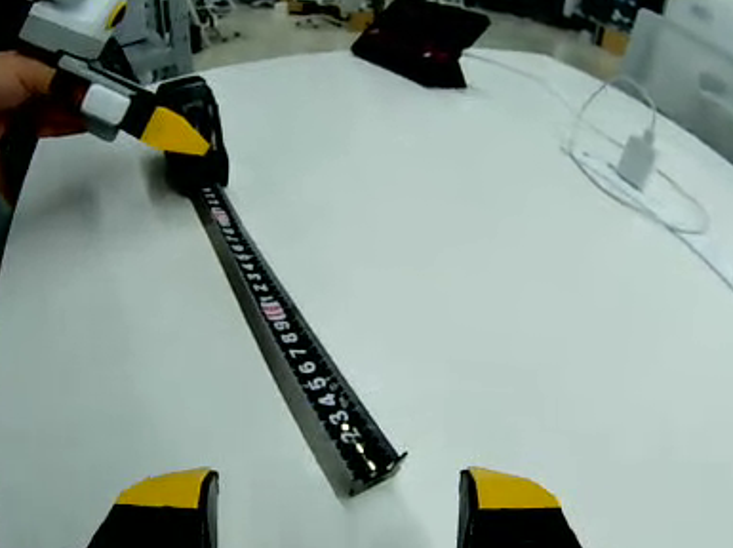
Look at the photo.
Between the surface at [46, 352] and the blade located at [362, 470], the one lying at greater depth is the surface at [46, 352].
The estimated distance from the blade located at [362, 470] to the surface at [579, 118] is 59.5 cm.
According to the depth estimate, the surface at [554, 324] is 23.4 cm from the camera.
